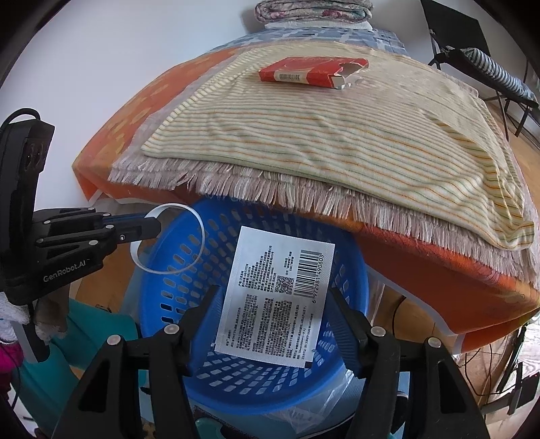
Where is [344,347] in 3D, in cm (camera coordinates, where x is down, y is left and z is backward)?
(4.7, -3.1, -7.5)

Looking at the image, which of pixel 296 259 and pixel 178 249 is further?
pixel 178 249

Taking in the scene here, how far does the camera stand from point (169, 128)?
0.249 meters

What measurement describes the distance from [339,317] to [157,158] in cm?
26.6

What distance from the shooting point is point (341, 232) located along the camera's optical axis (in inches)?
7.81

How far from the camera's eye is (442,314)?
0.228 m

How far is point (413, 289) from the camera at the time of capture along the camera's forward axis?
244mm

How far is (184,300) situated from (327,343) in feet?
0.695

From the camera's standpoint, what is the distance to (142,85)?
1.973 feet

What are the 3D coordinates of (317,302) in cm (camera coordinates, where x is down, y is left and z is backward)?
(4.0, -2.7, -11.6)

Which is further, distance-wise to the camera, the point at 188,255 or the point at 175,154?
the point at 188,255

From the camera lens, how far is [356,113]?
0.625ft

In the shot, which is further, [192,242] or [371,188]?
[192,242]

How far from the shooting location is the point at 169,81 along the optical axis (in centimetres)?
48.1

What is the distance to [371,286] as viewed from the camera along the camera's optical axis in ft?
1.299

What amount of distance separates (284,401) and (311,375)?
39 mm

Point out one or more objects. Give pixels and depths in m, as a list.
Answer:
- printed white sachet [273,297]: 0.118 m

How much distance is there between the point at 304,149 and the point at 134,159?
0.824ft
